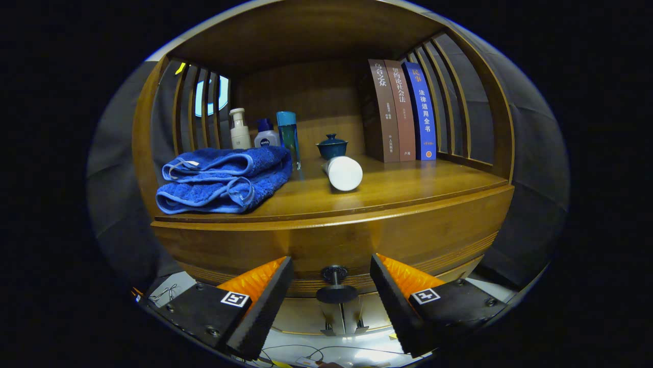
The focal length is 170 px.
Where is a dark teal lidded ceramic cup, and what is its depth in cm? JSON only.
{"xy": [332, 146], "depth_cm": 34.1}
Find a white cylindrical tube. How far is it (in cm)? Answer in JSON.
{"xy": [344, 172], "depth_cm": 17.0}
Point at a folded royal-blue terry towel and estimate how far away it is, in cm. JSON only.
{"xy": [224, 179], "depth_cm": 15.0}
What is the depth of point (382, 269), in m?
0.11
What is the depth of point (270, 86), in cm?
37.4
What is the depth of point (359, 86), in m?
0.35
